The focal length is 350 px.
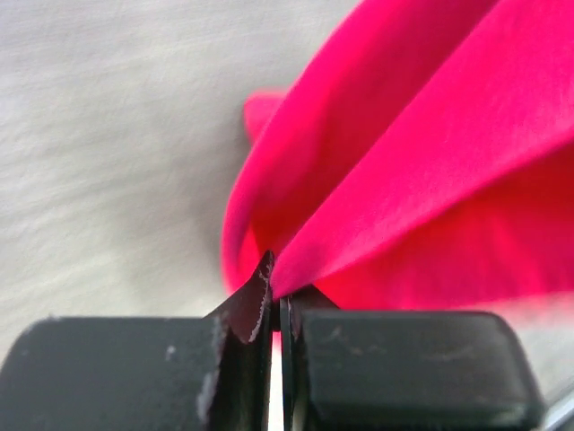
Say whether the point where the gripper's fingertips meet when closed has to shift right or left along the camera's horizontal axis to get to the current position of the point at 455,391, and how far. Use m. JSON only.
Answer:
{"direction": "right", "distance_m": 0.018}

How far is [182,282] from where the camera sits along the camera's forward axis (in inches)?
12.16

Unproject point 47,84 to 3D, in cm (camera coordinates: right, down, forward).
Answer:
(-20.4, -11.2, 29.4)

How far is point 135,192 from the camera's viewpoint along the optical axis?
305mm

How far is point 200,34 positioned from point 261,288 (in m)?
0.314

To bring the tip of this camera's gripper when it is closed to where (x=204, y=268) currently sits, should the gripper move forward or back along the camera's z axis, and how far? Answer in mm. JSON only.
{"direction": "forward", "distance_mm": 166}

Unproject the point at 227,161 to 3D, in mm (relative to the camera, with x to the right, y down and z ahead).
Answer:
(-57, -53, 330)

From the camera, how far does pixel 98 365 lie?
0.102 feet

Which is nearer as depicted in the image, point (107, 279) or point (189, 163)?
point (107, 279)

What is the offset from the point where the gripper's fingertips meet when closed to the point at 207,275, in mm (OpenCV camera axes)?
(-68, 33, 166)

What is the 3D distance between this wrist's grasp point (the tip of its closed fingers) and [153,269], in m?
0.192

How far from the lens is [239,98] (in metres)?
0.339

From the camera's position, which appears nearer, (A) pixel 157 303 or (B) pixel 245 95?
(A) pixel 157 303

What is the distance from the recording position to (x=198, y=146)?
324mm

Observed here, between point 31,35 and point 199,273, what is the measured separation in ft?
0.810

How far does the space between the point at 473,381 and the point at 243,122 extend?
33.0 centimetres

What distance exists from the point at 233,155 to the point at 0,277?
21.2cm

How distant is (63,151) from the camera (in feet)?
0.959

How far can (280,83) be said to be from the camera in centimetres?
35.3

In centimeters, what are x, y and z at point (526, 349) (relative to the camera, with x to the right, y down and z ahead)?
(27.9, 15.5, 40.7)

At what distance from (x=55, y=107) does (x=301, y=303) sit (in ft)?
1.010

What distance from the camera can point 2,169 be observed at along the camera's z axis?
10.98 inches

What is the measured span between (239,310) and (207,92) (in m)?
0.290

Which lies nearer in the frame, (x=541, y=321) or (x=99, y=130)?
(x=99, y=130)

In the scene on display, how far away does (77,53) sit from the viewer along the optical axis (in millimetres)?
304
